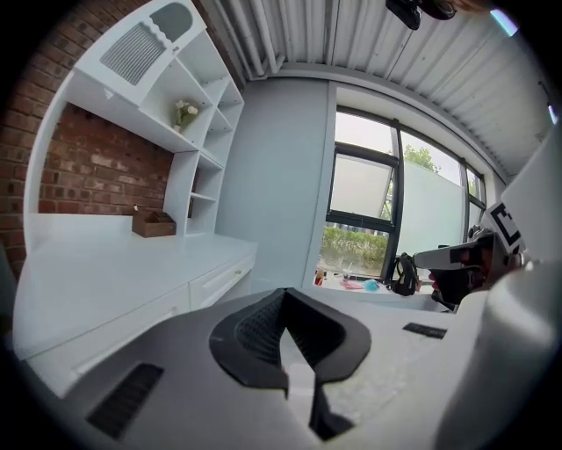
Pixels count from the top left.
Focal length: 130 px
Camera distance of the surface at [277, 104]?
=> approx. 118.4 centimeters
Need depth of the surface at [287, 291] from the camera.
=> approx. 9.9 centimeters
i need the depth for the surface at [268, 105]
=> approx. 119.3 centimeters
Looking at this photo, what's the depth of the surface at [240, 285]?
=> approx. 90.2 centimeters
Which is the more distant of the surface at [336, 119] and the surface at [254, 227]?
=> the surface at [336, 119]
